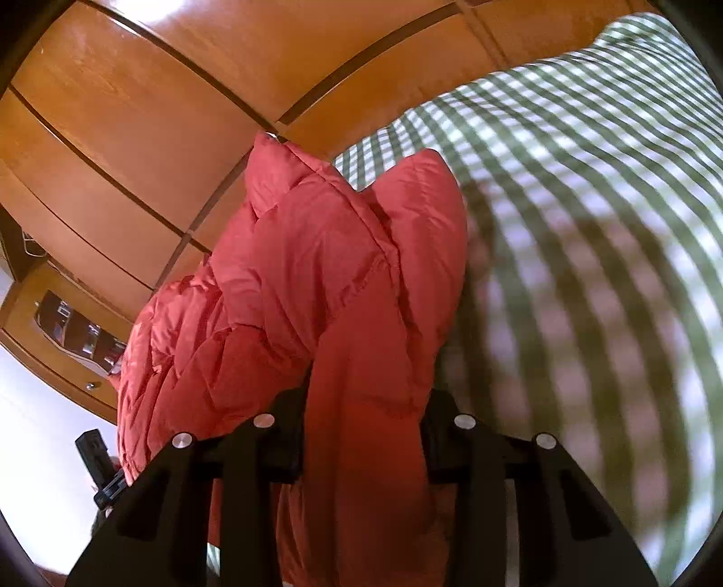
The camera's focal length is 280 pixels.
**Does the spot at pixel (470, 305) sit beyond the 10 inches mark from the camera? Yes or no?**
No

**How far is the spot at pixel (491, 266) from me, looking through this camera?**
About 5.9 inches from the camera.

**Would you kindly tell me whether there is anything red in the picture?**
Yes, there is something red in the picture.

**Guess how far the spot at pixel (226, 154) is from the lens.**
About 17.7 inches from the camera.

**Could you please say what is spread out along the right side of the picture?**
A green and white checked bedspread

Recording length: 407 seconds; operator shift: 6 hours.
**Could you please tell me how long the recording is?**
The recording is 407 seconds long.

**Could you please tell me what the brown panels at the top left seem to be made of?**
Wood

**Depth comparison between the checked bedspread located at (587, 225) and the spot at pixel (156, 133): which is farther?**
That would be the spot at pixel (156, 133).

